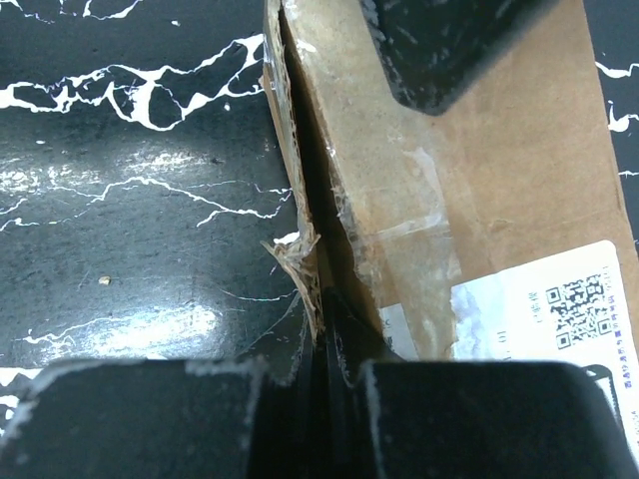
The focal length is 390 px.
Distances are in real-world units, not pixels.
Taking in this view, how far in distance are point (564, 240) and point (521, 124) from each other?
0.030m

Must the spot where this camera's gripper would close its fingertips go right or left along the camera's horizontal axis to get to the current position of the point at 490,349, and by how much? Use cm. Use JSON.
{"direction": "right", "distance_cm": 4.3}

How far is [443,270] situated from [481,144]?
3.1 centimetres

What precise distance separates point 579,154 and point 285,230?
4.19 inches

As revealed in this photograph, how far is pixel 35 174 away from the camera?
0.490 feet

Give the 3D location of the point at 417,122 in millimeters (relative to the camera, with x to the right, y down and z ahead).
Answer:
(21, -28, 88)

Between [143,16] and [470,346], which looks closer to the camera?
[470,346]

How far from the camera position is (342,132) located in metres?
0.087

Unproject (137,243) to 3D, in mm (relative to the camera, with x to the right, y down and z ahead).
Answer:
(-74, 0, 155)

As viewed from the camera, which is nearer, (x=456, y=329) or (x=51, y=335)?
(x=456, y=329)

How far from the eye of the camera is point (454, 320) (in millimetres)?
93

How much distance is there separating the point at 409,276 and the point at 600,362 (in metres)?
0.057

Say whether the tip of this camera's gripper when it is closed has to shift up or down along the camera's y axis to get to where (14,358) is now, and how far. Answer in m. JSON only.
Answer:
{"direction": "down", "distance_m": 0.024}

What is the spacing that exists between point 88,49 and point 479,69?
0.516 ft

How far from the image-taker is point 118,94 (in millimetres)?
154

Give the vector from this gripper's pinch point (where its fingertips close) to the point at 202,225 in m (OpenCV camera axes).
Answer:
(-0.048, -0.027, 0.010)

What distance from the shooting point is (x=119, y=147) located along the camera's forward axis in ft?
0.506

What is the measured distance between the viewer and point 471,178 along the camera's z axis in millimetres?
91

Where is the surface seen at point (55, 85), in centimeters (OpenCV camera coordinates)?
(-10.5, -6.2, 15.1)

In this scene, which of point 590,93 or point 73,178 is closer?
point 590,93

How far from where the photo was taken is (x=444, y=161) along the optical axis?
9.0 cm

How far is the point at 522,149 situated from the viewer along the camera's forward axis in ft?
0.303

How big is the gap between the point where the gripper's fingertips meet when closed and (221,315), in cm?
4.3

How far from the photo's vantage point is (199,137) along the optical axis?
0.159 metres
